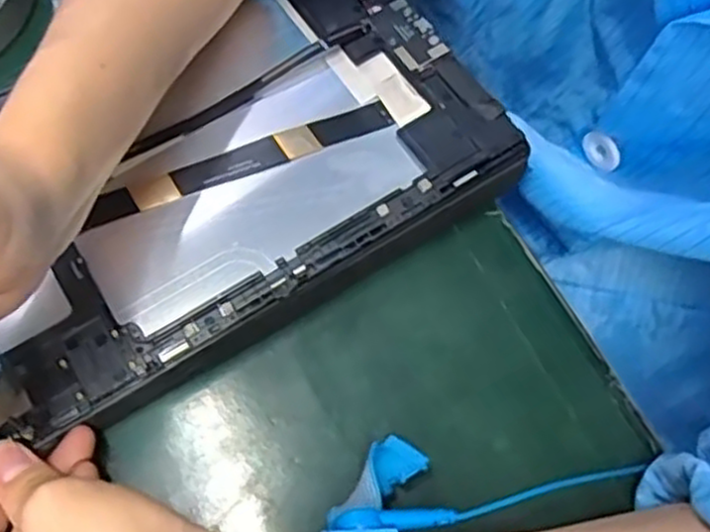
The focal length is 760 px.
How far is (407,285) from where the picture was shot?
1.066ft

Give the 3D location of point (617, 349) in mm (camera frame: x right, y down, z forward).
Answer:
(146, 46, 434)

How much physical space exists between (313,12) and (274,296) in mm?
140

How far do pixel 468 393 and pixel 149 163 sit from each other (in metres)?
0.16

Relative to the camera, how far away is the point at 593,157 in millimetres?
355

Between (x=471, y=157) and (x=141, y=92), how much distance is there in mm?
136

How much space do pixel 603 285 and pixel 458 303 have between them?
0.14m

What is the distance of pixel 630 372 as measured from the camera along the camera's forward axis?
1.434 feet

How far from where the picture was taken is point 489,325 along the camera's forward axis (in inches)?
12.40

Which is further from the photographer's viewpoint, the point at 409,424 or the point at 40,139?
the point at 409,424

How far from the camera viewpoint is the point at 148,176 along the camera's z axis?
0.32 meters

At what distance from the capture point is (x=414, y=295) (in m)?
0.32

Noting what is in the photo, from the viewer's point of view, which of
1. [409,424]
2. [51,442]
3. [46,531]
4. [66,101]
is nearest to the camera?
[46,531]

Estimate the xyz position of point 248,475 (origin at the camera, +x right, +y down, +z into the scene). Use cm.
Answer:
(-4.1, 8.0, 29.2)

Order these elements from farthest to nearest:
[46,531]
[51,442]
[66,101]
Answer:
[51,442], [66,101], [46,531]

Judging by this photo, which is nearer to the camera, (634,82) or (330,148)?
(634,82)

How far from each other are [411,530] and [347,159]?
14.9 cm

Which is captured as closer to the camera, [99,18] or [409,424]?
[99,18]

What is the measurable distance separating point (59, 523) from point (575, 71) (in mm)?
287

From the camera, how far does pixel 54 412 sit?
0.896ft

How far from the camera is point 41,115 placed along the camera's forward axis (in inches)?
9.32

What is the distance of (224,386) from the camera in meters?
0.30

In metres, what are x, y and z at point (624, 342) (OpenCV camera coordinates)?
(0.150, 0.042, 0.432)
